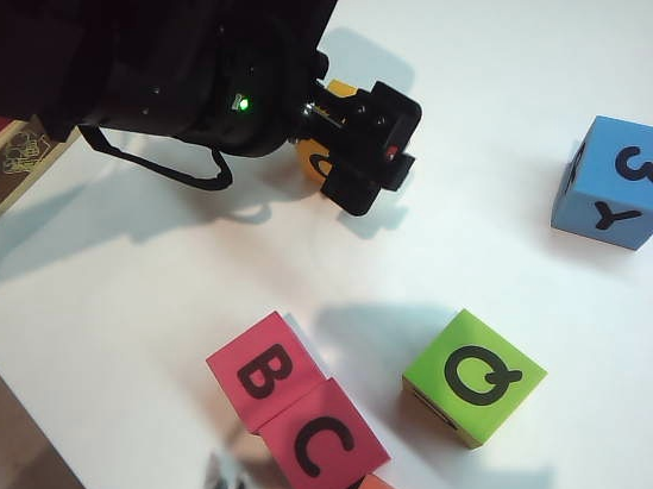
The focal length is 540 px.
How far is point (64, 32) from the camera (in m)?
0.162
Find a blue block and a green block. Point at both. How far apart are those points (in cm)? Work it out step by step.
Blue block: pixel (603, 201), depth ≈ 29.6 cm
Green block: pixel (469, 375), depth ≈ 27.9 cm
Difference in the image plane ≈ 12.1 cm
Depth difference = 29.6 - 27.9 = 1.7 cm
Straight-line distance = √(difference in the image plane² + depth difference²) = √(12.1² + 1.7²) = 12.2 cm
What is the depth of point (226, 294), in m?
0.379
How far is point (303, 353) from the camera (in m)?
0.302
